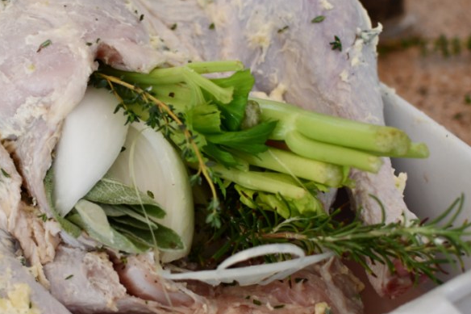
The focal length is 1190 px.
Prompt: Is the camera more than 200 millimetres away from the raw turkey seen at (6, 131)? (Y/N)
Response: Y.

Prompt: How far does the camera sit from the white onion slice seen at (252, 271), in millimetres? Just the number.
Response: 582

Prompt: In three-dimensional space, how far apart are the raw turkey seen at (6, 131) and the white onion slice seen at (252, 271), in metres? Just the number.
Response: 0.14

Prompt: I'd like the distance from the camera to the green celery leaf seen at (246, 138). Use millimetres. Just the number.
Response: 575

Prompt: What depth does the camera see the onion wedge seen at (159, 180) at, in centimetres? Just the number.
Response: 60

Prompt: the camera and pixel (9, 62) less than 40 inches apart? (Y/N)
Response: Y.

